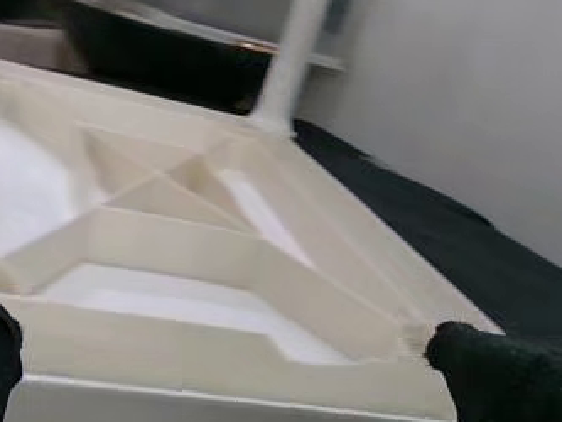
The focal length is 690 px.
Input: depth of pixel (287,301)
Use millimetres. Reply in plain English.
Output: The distance from the camera to pixel (287,301) is 322 mm.
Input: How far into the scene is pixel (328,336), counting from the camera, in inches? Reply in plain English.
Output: The distance between the lens and pixel (328,336) is 12.0 in.
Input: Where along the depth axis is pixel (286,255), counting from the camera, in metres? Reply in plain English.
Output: The range from the camera to pixel (286,255) is 0.328 m.
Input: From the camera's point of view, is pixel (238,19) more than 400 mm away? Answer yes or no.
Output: Yes
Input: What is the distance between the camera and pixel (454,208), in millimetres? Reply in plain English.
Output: Seen from the camera, pixel (454,208) lies at a depth of 712 mm.
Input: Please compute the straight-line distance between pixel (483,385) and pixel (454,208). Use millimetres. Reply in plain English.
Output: Going straight from pixel (483,385) to pixel (454,208) covers 635 mm.
